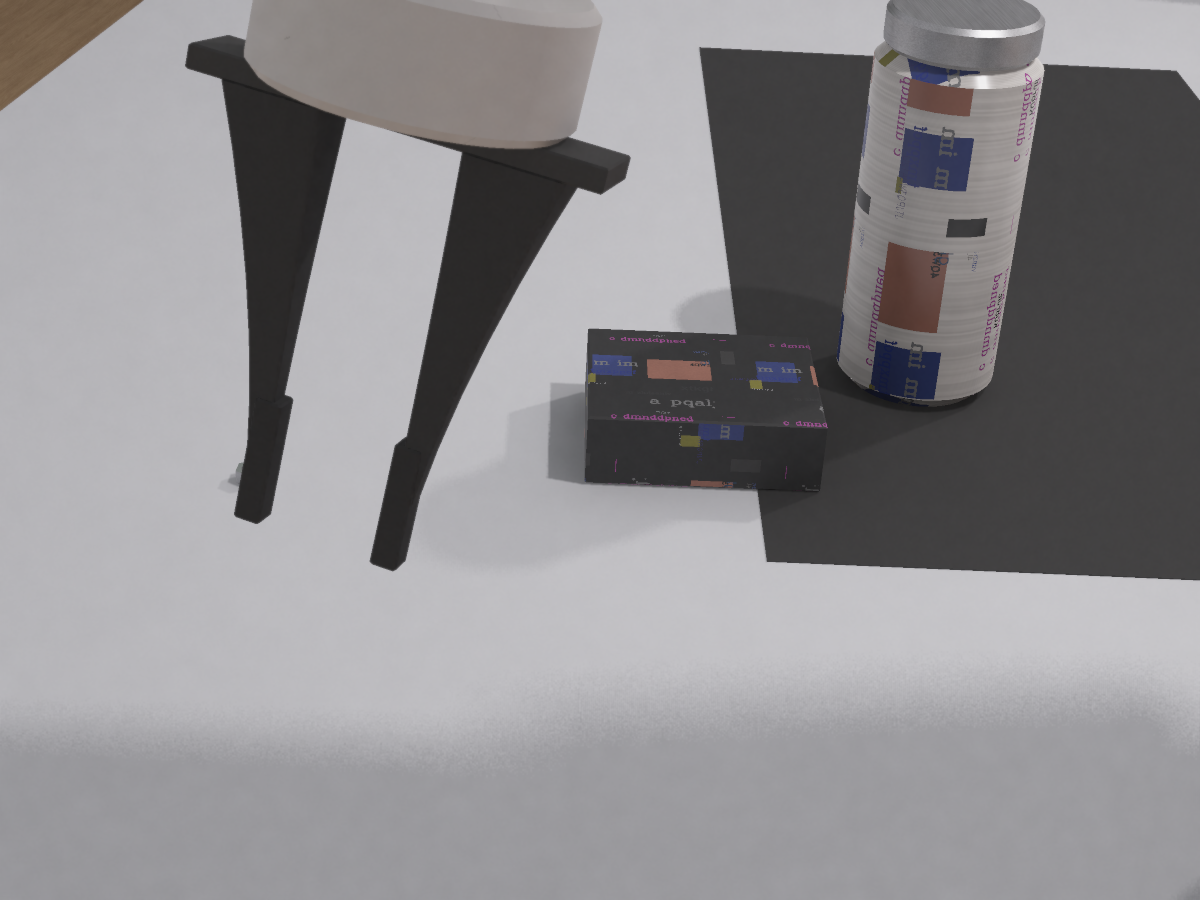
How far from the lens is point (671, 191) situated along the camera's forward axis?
942 millimetres

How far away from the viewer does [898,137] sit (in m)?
0.71

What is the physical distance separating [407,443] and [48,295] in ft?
1.34

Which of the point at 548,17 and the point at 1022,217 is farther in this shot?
the point at 1022,217

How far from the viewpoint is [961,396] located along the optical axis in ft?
2.47

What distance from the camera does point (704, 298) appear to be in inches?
32.96

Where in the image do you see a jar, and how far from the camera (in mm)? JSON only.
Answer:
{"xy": [939, 197], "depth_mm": 710}

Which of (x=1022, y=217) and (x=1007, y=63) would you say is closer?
(x=1007, y=63)

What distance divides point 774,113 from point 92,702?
59.1cm

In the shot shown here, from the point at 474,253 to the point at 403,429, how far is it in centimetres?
30.3

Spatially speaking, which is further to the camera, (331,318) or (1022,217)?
(1022,217)

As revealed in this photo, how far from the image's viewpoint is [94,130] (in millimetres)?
974

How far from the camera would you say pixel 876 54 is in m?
0.71

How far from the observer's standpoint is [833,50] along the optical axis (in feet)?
3.76

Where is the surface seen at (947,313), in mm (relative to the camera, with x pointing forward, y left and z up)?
(733, -132, 52)

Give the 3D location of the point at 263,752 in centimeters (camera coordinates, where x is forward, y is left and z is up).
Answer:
(55.6, 9.7, -8.7)

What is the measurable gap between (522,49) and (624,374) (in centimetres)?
32.3

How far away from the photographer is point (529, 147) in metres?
0.41
